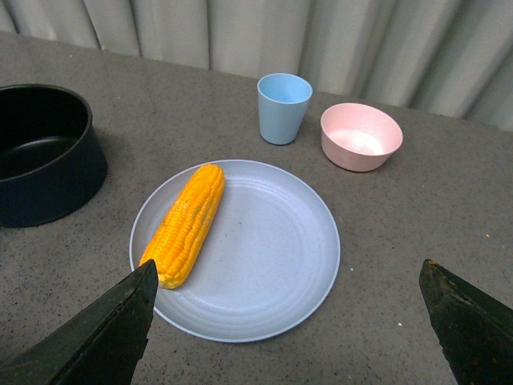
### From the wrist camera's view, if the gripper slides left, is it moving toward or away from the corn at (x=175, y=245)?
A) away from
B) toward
B

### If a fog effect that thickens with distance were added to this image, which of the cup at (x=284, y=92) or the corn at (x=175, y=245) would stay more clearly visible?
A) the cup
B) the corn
B

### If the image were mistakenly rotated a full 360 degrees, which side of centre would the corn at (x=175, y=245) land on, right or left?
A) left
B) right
A

